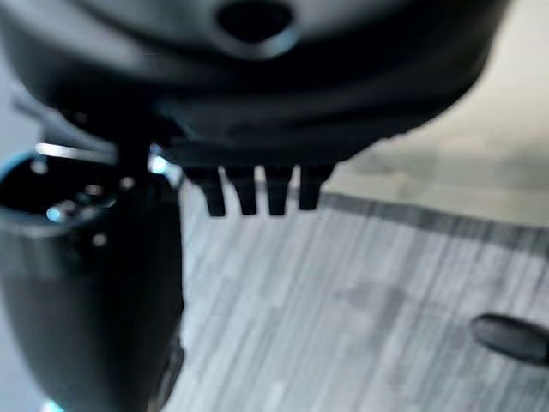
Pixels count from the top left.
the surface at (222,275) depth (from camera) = 1.126 meters
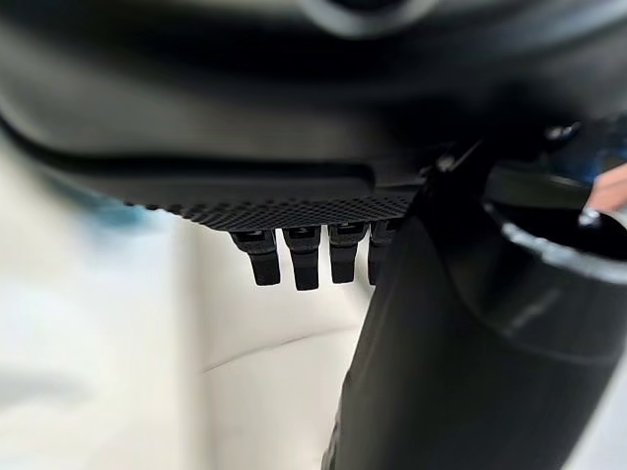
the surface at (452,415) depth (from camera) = 0.061 meters
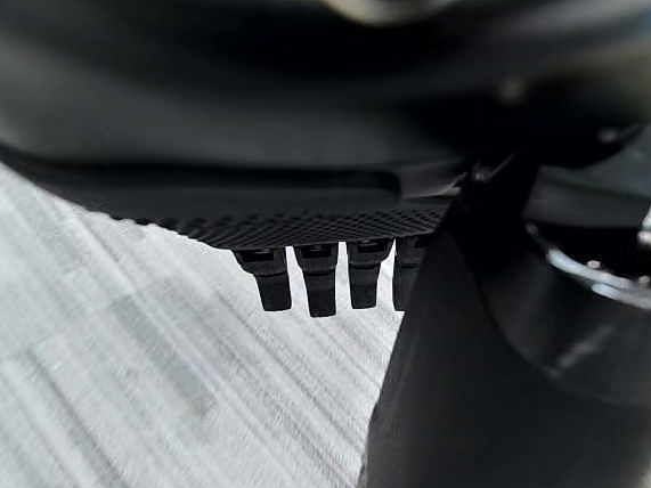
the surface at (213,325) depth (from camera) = 0.656 meters
